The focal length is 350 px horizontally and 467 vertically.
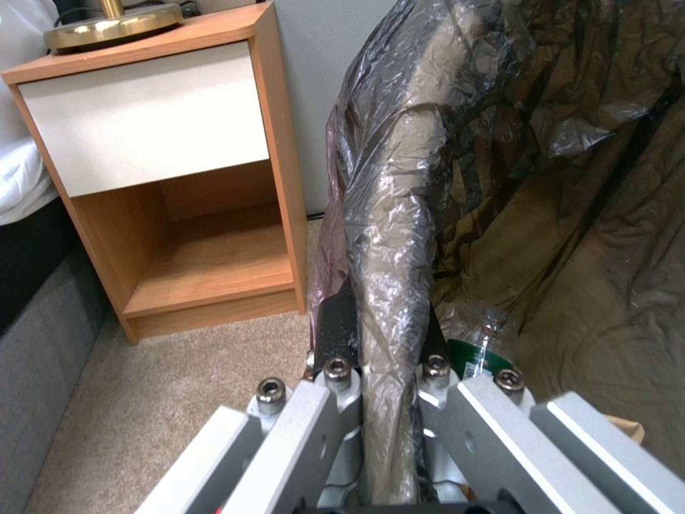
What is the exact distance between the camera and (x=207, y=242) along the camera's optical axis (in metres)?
0.839

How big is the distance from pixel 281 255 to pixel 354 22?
41.4 centimetres

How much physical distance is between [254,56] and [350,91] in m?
0.402

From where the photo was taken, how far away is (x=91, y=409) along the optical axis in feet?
2.118

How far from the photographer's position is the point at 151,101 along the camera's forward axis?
1.703 feet

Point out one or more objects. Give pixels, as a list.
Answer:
- plastic bottle (477, 342)

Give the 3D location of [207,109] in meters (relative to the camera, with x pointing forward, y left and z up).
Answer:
(0.532, 0.202, 0.171)

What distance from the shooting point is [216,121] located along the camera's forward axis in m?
0.543

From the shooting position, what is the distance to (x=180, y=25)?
596 millimetres

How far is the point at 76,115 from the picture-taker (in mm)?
524

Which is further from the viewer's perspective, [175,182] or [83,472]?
[175,182]

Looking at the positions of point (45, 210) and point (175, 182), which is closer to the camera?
point (45, 210)

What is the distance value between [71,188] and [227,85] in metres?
0.312

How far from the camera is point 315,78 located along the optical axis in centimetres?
81.4

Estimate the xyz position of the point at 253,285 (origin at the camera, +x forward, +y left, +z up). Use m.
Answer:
(0.720, 0.178, -0.039)

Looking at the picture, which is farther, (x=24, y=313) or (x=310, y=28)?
(x=310, y=28)

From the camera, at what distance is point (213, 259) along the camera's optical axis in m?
0.794

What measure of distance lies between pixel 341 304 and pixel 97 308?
83.6 cm
